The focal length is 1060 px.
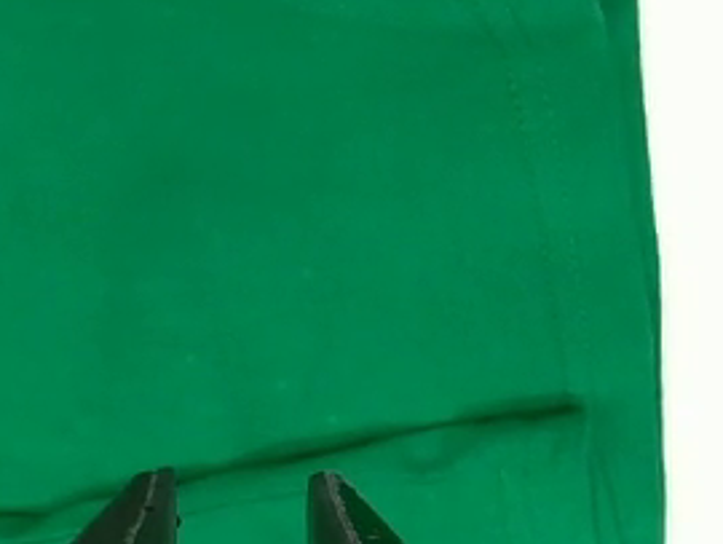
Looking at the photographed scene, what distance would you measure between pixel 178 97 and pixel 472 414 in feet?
0.332

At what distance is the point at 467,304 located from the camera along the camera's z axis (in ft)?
0.800

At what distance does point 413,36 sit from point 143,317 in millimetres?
87

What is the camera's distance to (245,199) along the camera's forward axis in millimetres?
233

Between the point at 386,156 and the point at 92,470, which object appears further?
the point at 92,470

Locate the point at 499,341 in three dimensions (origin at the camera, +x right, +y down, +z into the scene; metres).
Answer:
(0.031, 0.016, 0.248)

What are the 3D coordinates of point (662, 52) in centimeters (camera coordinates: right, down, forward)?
(6.0, -4.4, 22.5)

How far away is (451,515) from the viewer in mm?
266

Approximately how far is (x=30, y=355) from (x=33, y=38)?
2.89 inches

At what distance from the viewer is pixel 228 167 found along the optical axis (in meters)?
0.229

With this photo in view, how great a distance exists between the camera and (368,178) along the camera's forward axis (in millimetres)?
232

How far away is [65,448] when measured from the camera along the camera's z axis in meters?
0.253

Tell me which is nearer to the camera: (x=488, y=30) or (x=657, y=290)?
(x=488, y=30)

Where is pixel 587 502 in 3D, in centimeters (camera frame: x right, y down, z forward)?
(5.6, 5.8, 26.6)

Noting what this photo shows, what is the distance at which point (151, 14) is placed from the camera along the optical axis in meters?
0.217

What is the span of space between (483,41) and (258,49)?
4.6 centimetres

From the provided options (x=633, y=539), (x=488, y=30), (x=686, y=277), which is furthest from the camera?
(x=633, y=539)

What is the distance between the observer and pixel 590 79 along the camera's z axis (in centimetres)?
22.5

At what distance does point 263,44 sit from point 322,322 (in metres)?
0.064

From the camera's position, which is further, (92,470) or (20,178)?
(92,470)

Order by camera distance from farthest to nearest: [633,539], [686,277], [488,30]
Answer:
[633,539], [686,277], [488,30]

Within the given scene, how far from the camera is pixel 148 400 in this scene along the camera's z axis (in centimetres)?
25.0

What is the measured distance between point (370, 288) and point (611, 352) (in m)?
0.058
